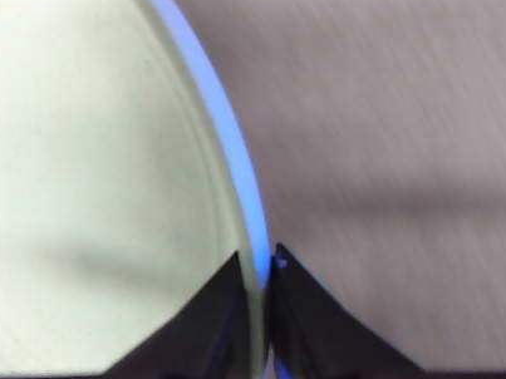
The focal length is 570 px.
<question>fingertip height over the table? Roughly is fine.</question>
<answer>15 centimetres</answer>
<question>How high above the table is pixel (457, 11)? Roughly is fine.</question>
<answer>0 centimetres</answer>
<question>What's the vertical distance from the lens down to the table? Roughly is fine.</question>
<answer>27 centimetres</answer>
